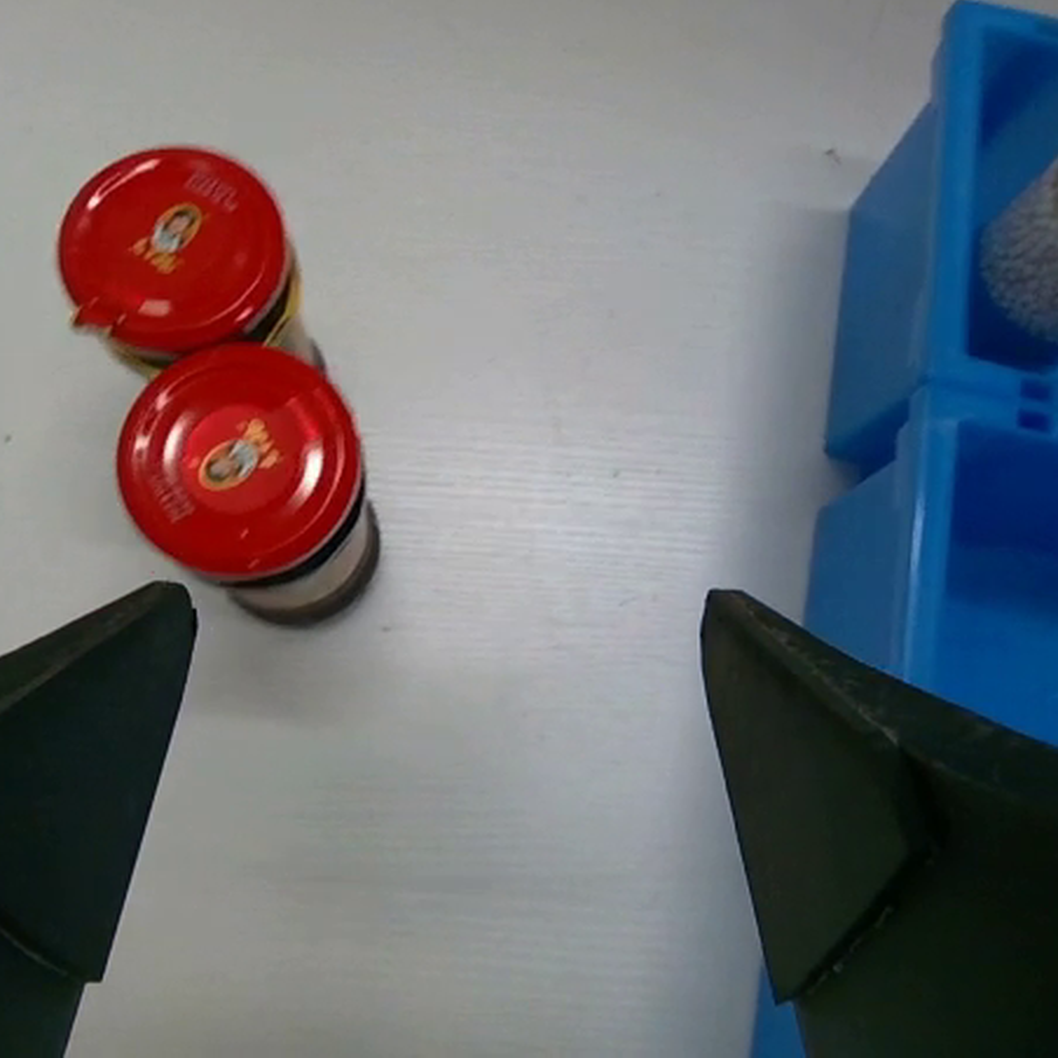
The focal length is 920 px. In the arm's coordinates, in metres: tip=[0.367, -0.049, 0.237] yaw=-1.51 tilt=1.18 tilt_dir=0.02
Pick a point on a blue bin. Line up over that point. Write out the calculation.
Blue bin: at (1024, 80)
Where the gripper would land: (417, 711)
Error right in the image: about 0.221 m
Error up in the image: about 0.224 m
Image right, in the arm's axes = (cos(yaw), sin(yaw)) = (cos(-1.51), sin(-1.51)) = (0.061, -0.998)
Image up, in the arm's axes = (-sin(yaw), cos(yaw)) = (0.998, 0.061)
Move = error right * image right + error up * image up = 0.221 * (0.061, -0.998) + 0.224 * (0.998, 0.061) = (0.237, -0.207) m
New position = tip + move = (0.367, -0.049) + (0.237, -0.207) = (0.604, -0.256) m
Distance to move = sqrt(0.237^2 + (-0.207)^2) = 0.315 m
Lined up before the move (within 0.02 m)? 0.315 >= 0.02, so no
